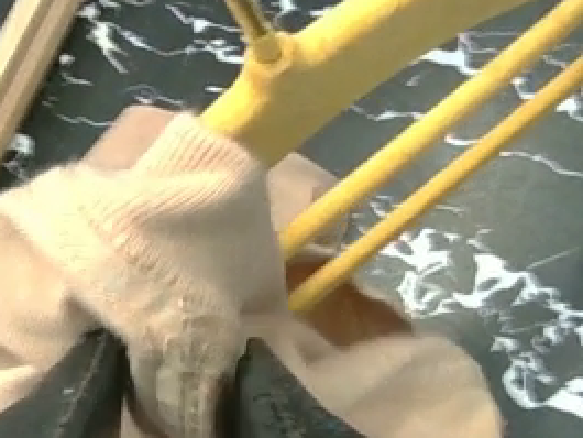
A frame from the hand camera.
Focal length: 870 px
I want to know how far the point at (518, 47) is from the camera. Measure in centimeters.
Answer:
Maybe 18.2 centimeters.
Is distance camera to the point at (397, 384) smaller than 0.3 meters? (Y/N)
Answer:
Y.
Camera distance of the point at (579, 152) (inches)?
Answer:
Estimated at 16.8 inches.
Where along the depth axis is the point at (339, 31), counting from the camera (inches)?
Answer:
5.1 inches.
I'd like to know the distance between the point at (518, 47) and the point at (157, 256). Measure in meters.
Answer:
Around 0.094 meters, point to point.
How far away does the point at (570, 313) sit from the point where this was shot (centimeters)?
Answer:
I'd say 41.2 centimeters.
